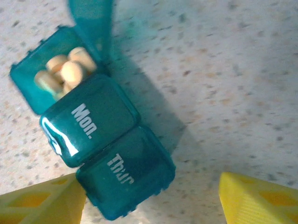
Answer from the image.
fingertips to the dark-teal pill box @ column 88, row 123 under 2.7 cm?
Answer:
no
